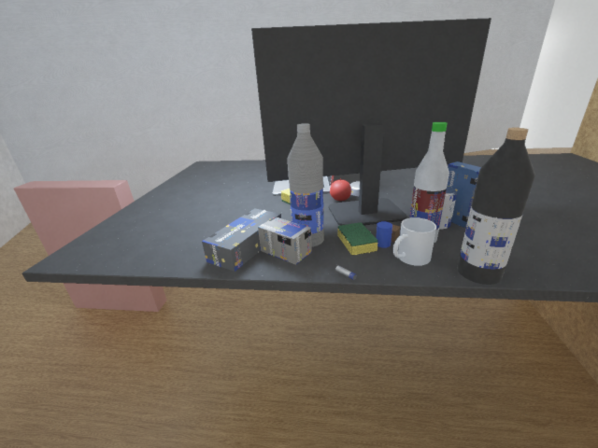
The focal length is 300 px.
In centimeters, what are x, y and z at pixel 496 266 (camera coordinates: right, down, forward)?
(40.4, 8.7, 60.3)

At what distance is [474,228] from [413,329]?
1.19 meters

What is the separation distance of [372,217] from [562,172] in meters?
0.93

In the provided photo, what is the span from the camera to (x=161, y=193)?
1239mm

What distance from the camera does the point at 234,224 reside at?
802mm

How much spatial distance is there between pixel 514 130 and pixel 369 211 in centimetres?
46.2

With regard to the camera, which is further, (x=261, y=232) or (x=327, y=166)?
(x=327, y=166)

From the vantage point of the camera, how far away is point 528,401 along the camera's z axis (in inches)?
48.90

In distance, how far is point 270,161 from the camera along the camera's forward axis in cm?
84.4

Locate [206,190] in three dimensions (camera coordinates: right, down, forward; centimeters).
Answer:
(-38.7, -13.9, 124.0)

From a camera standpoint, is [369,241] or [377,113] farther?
[377,113]

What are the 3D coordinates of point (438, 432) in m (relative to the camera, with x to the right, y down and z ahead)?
(0.547, 0.818, 1.156)

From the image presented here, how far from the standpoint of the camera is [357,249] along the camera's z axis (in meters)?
0.74

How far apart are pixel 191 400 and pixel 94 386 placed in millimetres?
499

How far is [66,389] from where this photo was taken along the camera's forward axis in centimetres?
140.5

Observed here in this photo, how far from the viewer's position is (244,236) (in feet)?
2.42

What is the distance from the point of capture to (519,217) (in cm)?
55.9

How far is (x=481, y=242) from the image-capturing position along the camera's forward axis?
0.59 metres

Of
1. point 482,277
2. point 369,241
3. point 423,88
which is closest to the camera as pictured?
point 482,277

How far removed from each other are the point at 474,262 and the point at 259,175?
99.4 cm

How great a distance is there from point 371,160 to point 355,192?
0.779 feet

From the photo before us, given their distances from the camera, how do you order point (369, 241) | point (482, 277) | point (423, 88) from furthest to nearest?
point (423, 88) → point (369, 241) → point (482, 277)
